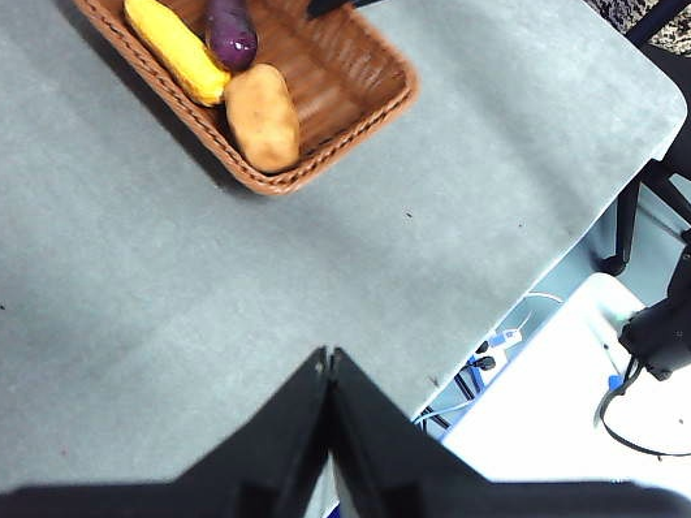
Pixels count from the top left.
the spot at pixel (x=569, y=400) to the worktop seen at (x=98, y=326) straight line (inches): 16
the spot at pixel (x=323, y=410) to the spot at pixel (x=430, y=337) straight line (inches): 16
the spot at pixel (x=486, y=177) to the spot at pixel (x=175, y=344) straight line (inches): 15
